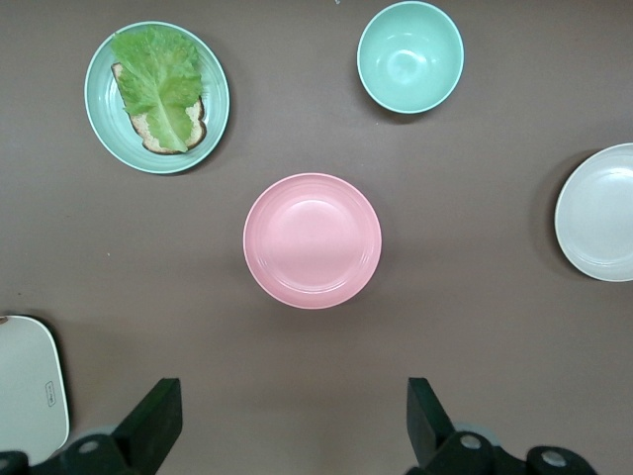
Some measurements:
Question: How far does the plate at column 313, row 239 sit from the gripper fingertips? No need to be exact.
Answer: approximately 413 millimeters

